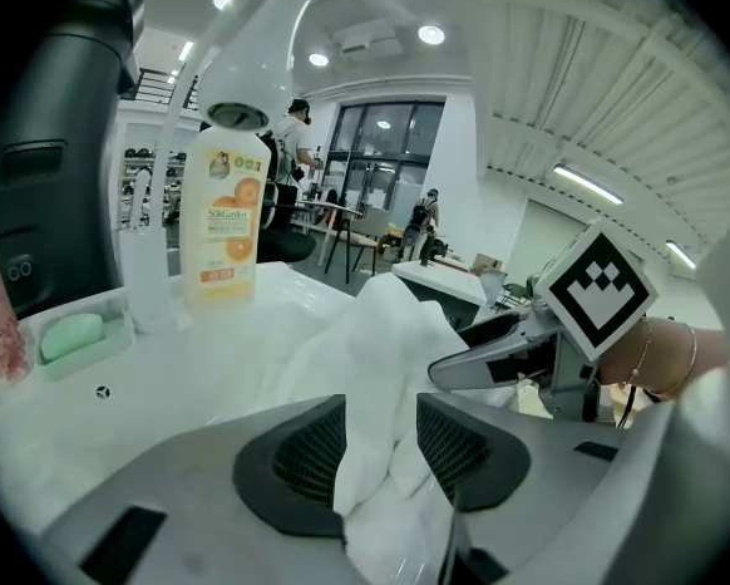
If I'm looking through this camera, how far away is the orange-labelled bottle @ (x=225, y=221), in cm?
About 19.1 centimetres from the camera.

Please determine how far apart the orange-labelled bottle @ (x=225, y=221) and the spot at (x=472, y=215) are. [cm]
They're about 468.4 centimetres apart.

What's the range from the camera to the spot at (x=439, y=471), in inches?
Approximately 2.4 inches.

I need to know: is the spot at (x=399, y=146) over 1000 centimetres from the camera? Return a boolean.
false

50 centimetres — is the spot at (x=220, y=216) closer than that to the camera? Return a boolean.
true

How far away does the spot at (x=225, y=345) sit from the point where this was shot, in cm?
About 21.0 centimetres.

